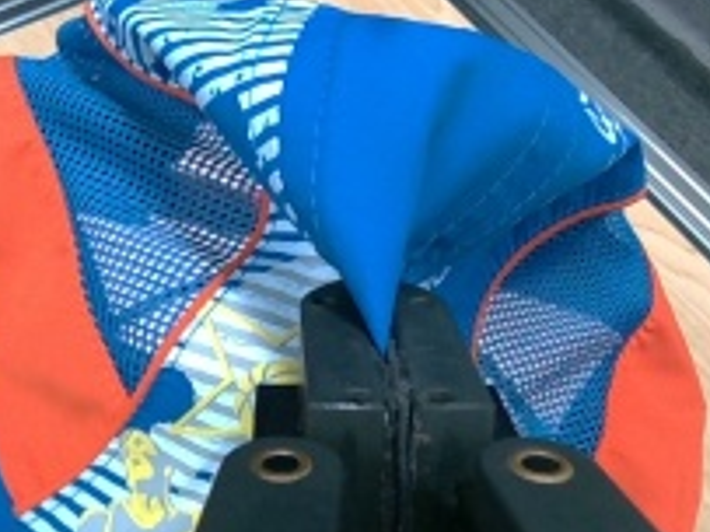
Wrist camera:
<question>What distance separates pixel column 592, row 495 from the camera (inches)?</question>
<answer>2.6 in</answer>
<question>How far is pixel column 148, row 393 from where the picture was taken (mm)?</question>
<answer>127 mm</answer>
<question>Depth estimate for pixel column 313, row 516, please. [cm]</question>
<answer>6.2 cm</answer>
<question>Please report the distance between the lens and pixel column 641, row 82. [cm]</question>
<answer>140.5 cm</answer>
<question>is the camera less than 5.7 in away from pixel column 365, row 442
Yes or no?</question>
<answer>yes</answer>
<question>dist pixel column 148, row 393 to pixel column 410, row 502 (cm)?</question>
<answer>6.3 cm</answer>
